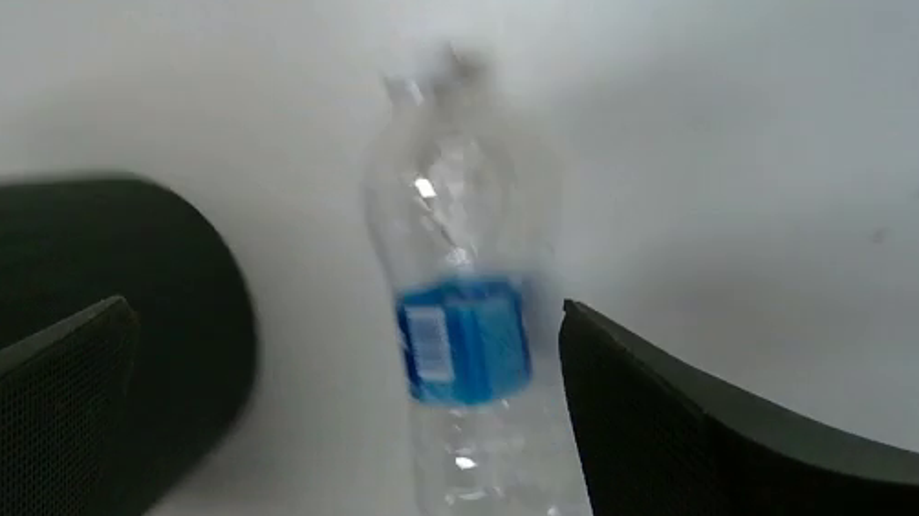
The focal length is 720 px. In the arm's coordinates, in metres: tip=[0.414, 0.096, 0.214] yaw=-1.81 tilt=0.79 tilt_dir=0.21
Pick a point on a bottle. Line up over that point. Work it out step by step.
Bottle: at (462, 191)
Where the gripper would land: (540, 191)
Error right in the picture ≈ -0.038 m
Error up in the picture ≈ -0.002 m
Picture right, in the arm's axes = (cos(yaw), sin(yaw)) = (cos(-1.81), sin(-1.81)) = (-0.237, -0.972)
Picture up, in the arm's axes = (-sin(yaw), cos(yaw)) = (0.972, -0.237)
Move = error right × picture right + error up × picture up = -0.038 × (-0.237, -0.972) + (-0.002) × (0.972, -0.237) = (0.007, 0.037) m
Target = tip + move = (0.414, 0.096) + (0.007, 0.037) = (0.421, 0.133) m
Length of the move = √(0.007² + 0.037²) = 0.038 m
Lined up already (within 0.02 m)? 0.038 ≥ 0.02, so no
